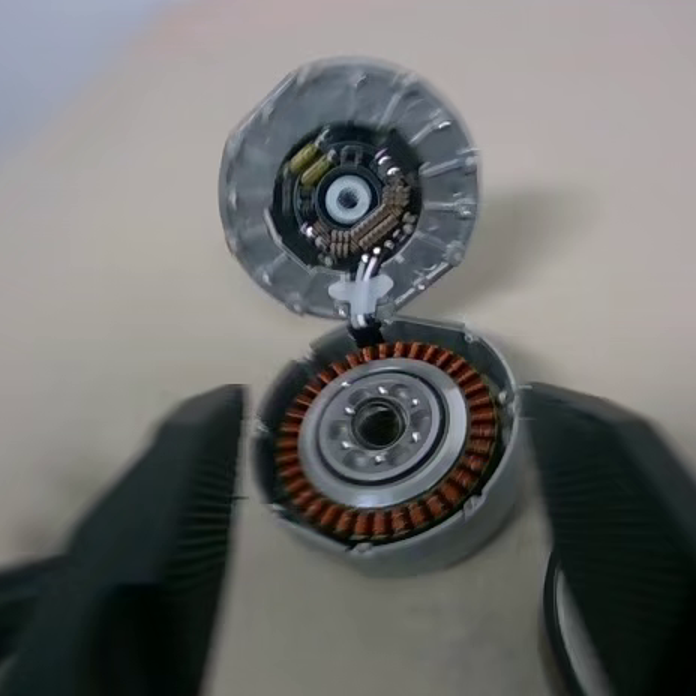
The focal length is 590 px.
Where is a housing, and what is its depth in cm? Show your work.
Position in the image: (381, 428)
Opposite edges: (373, 346), (409, 573)
Span in the image = √((409 − 373)² + (573 − 346)²) = 230 px
Real span ≈ 8.0 cm
Depth = focal length × real span ÷ span in the image = 590 × 8.0 ÷ 230 = 20.5 cm
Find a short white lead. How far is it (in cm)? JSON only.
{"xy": [357, 296], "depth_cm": 21.9}
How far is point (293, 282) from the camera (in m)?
0.219
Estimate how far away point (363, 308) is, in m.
0.220
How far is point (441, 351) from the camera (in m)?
0.210
